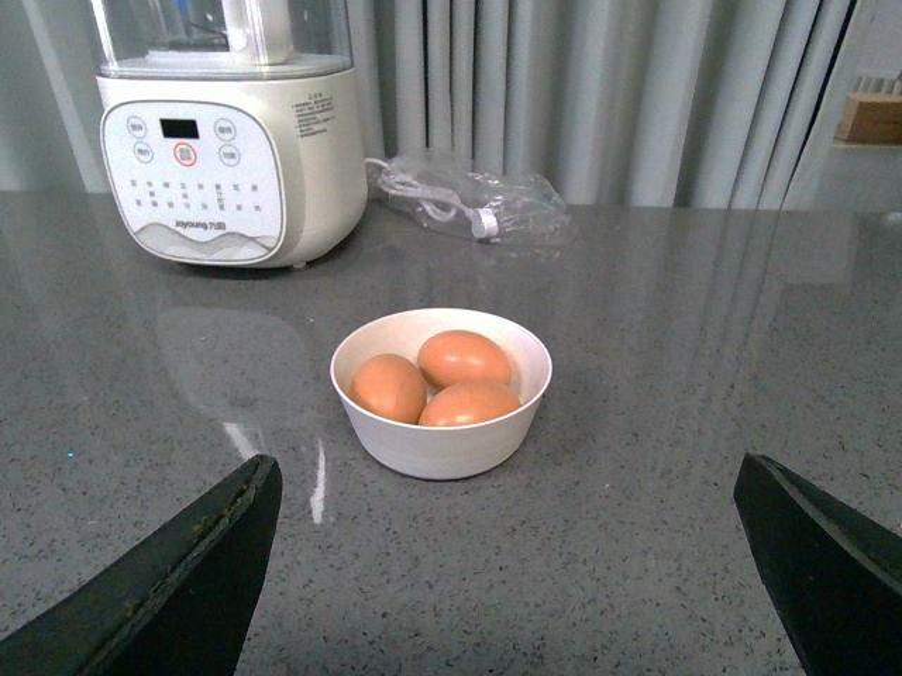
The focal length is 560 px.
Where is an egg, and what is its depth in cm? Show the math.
Pixel: (386, 386)
Edge pixels: (357, 370), (424, 403)
Apparent size = sqrt((424 - 357)^2 + (403 - 370)^2) = 75 px
True size: about 4.1 cm
Distance from the camera = focal length * true size / apparent size = 560 * 4.1 / 75 = 30.6 cm
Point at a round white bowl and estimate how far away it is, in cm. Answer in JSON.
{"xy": [417, 451], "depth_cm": 26.9}
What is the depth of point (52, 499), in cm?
27.9
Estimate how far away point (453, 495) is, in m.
0.283
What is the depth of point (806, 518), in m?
0.081
